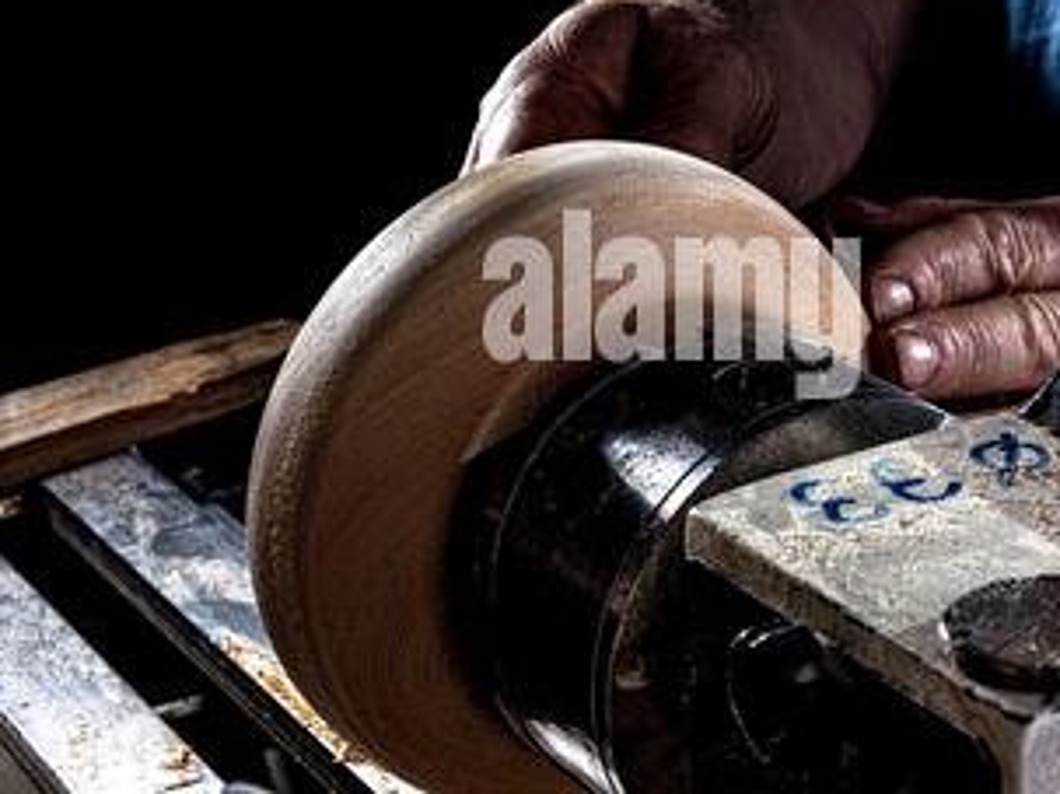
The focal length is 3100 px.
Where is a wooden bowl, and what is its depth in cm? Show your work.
Position in the image: (432, 421)
Edges: (320, 708), (599, 141)
Span in the image = sqrt((599 - 320)**2 + (708 - 141)**2) = 632 px
Actual span ~ 20.0 cm
Depth = focal length * actual span / span in the image = 3100 * 20.0 / 632 = 98.1 cm
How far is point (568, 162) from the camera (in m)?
0.993
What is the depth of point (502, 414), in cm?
98.0
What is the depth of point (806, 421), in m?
0.926
